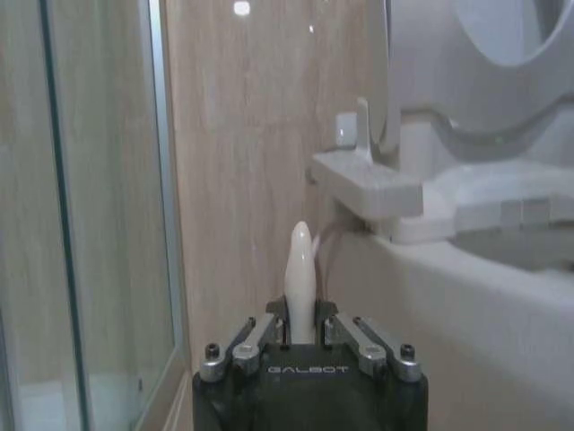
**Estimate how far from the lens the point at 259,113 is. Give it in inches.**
Roughly 32.0 in from the viewpoint.

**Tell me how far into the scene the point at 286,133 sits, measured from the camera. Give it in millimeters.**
It's roughly 821 mm from the lens.

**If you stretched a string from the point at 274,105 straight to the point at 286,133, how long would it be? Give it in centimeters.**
About 6.6 cm apart.

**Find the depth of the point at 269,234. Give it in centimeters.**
Close to 83.5 cm.

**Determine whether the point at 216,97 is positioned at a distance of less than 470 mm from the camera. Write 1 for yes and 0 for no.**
0

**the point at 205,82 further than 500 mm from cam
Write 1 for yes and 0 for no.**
1

